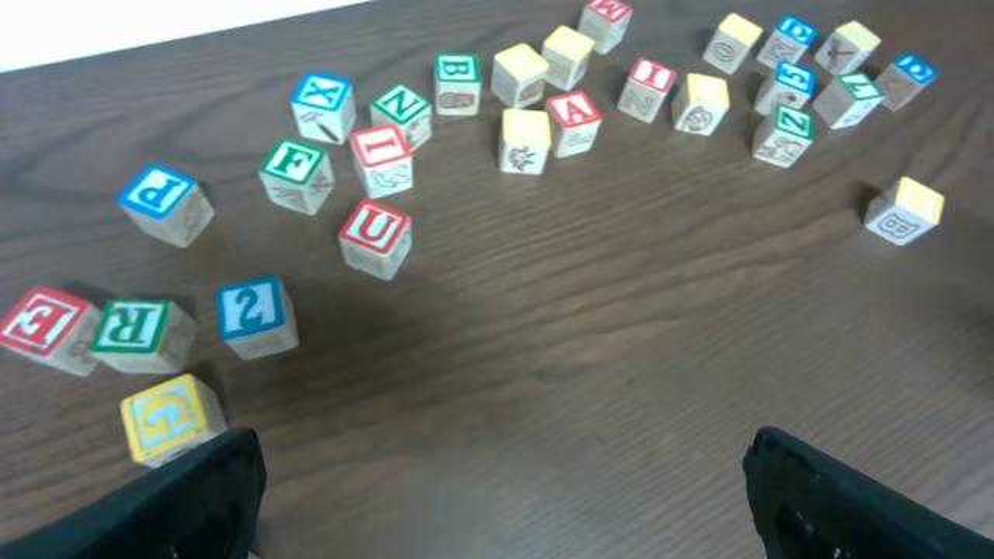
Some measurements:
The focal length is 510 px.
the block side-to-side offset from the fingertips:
2 in right
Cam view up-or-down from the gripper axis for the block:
up
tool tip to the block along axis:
11 in
